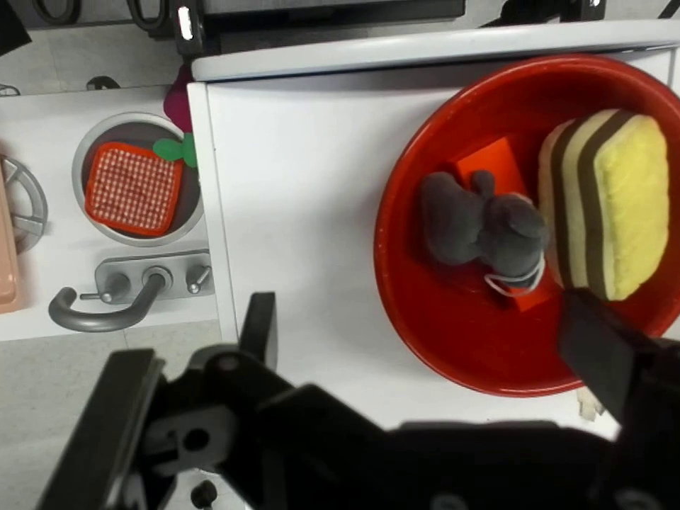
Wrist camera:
**How far is it from the spot at pixel (55, 486) over to the spot at pixel (301, 204)? (in m)**
approximately 0.208 m

**distance camera the spot at pixel (542, 424)
(in m)**
approximately 0.100 m

**Determine whether the spot at pixel (654, 108) is located at a distance greater than 0.4 m from the camera. True or false?**
false

**How far does the camera sit from the spot at pixel (316, 326)? (in m)**
approximately 0.297 m

